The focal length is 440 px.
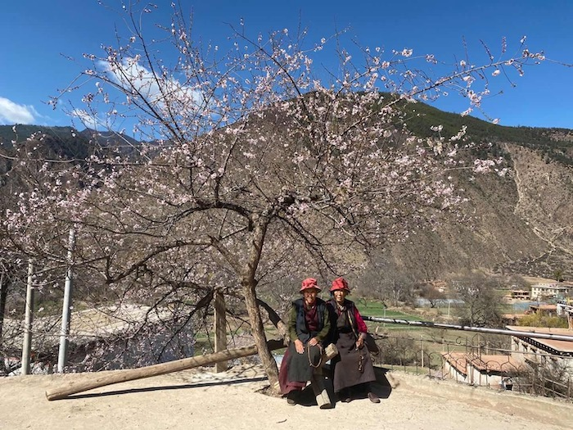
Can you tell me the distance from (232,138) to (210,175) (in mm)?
627

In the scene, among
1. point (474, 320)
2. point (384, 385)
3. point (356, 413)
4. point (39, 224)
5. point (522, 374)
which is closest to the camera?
point (356, 413)

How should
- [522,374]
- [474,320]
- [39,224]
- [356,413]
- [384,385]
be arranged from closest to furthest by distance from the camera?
[356,413] < [384,385] < [39,224] < [522,374] < [474,320]

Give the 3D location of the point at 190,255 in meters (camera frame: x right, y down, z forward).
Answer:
(-1.64, 0.69, 7.59)

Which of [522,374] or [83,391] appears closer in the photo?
[83,391]

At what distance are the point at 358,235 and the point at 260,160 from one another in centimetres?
194

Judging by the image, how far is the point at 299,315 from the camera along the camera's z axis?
4.71 metres

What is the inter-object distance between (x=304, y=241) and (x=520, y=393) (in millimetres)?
3248

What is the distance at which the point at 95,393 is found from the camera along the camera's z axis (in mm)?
4914

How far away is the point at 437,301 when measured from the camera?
46750mm

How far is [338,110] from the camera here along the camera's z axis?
227 inches

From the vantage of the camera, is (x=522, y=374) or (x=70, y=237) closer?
(x=70, y=237)

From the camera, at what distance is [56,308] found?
1300cm

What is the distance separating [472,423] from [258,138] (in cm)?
428

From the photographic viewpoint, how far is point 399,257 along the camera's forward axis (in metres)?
56.3

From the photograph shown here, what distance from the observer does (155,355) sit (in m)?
7.18

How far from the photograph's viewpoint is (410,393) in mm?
4941

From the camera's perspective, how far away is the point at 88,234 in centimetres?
642

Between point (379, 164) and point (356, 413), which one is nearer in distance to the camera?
point (356, 413)

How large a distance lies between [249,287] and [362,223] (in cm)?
184

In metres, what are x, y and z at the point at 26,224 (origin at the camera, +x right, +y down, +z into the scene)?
(-4.05, 0.14, 6.92)

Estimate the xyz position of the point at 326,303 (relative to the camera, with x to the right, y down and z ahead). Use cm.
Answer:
(42, 94, 473)

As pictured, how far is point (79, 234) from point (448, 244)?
58.7 m
